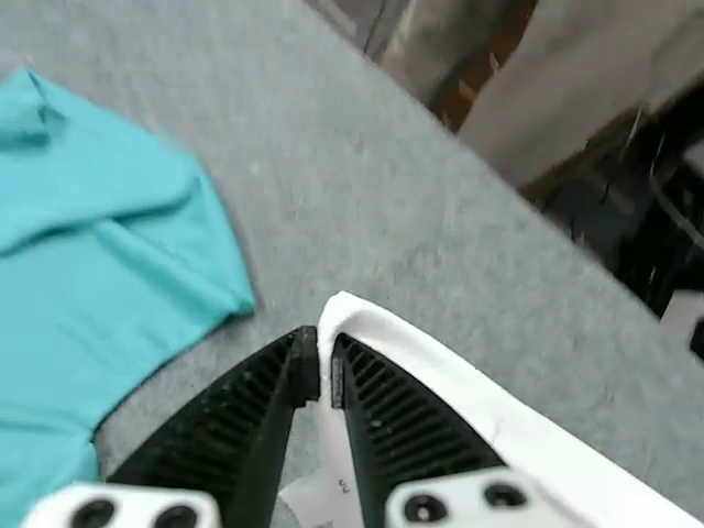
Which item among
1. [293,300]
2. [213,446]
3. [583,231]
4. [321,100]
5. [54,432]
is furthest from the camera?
[583,231]

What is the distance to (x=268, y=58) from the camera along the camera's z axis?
40.0cm

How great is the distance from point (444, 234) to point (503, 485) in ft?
1.058

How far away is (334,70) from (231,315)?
21.9 centimetres

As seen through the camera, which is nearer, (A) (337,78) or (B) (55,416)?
(B) (55,416)

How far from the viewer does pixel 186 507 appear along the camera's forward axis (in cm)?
7.1

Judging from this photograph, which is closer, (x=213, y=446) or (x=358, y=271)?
(x=213, y=446)

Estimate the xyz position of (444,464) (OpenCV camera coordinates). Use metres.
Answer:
(0.018, 0.035, 0.085)

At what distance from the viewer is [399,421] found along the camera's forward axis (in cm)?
9.6

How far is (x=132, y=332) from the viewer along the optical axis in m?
0.306

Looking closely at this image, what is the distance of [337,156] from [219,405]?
309 mm

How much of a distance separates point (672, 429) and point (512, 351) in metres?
0.143

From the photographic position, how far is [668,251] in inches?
45.73

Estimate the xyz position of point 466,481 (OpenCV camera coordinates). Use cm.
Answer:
(2.0, 3.4, 7.6)

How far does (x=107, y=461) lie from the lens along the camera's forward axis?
287mm

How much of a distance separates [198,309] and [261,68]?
0.203 meters

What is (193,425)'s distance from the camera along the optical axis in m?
0.093

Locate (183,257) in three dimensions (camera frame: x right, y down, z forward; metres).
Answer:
(-0.099, 0.000, 0.319)

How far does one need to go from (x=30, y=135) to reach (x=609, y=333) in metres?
0.446

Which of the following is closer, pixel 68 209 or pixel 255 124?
pixel 68 209

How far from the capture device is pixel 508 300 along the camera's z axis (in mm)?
384

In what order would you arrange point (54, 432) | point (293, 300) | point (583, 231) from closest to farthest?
point (54, 432) < point (293, 300) < point (583, 231)

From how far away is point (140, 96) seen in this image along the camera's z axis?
36.3 centimetres
